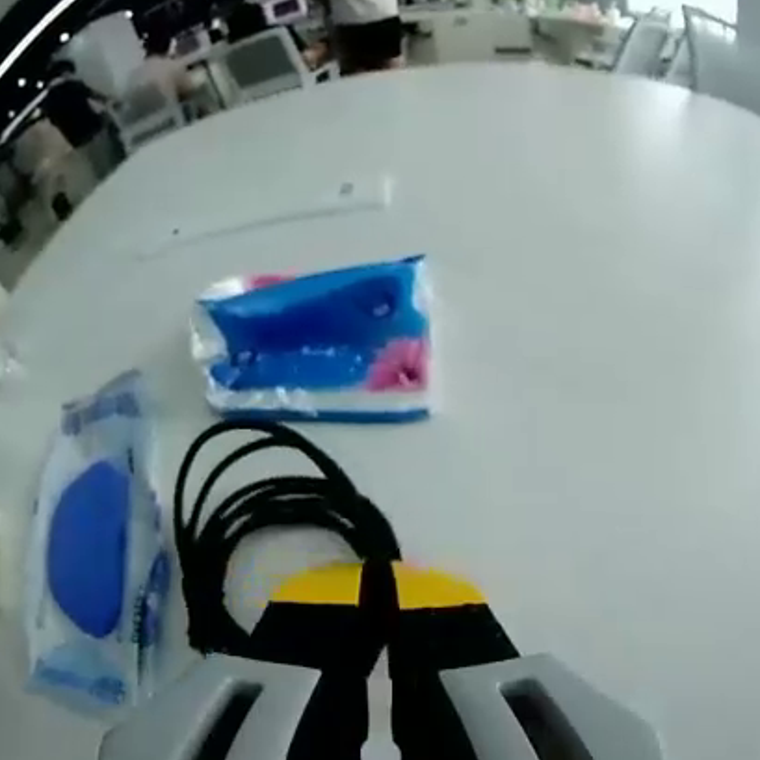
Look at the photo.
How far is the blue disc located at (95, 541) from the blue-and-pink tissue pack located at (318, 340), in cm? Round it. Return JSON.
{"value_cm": 18}
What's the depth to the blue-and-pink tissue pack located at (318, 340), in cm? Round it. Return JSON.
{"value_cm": 21}
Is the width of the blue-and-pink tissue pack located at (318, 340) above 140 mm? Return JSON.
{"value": false}
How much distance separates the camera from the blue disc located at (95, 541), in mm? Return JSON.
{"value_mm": 173}
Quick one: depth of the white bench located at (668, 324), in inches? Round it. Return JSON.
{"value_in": 7}
